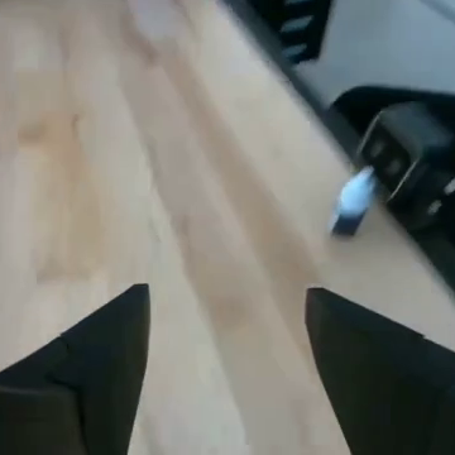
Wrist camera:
Is the small bottle @ column 355, row 200 left or right of the robot hand?
right

Distance of the small bottle @ column 355, row 200 from the lens, in centimetres? Just the number.
23.7

